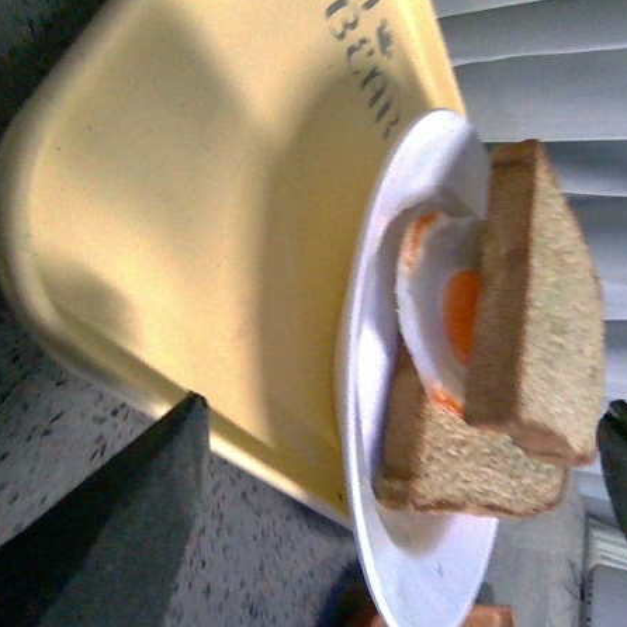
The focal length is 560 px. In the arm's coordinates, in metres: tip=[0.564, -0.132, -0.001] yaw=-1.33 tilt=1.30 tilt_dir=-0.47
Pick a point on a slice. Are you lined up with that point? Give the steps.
Slice: pixel (536, 367)
Where the gripper would land if lowered straight down: (131, 418)
Gap right in the image ≈ 0.112 m
Gap up in the image ≈ 0.026 m
Image right, in the arm's axes = (cos(yaw), sin(yaw)) = (cos(-1.33), sin(-1.33)) = (0.238, -0.971)
Image up, in the arm's axes = (-sin(yaw), cos(yaw)) = (0.971, 0.238)
Move = gap right * image right + gap up * image up = 0.112 * (0.238, -0.971) + 0.026 * (0.971, 0.238) = (0.052, -0.103) m
Target = tip + move = (0.564, -0.132) + (0.052, -0.103) = (0.616, -0.235) m
Length of the move = sqrt(0.052^2 + (-0.103)^2) = 0.115 m
Lined up (within 0.02 m)? 0.115 >= 0.02, so no
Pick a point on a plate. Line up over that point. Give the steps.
Plate: pixel (423, 560)
Where the gripper would land if lowered straight down: (131, 418)
Gap right in the image ≈ 0.137 m
Gap up in the image ≈ -0.045 m
Image right, in the arm's axes = (cos(yaw), sin(yaw)) = (cos(-1.33), sin(-1.33)) = (0.238, -0.971)
Image up, in the arm's axes = (-sin(yaw), cos(yaw)) = (0.971, 0.238)
Move = gap right * image right + gap up * image up = 0.137 * (0.238, -0.971) + (-0.045) * (0.971, 0.238) = (-0.011, -0.144) m
Target = tip + move = (0.564, -0.132) + (-0.011, -0.144) = (0.553, -0.276) m
Length of the move = sqrt((-0.011)^2 + (-0.144)^2) = 0.144 m
Lined up to begin with (within 0.02 m)? 0.144 >= 0.02, so no
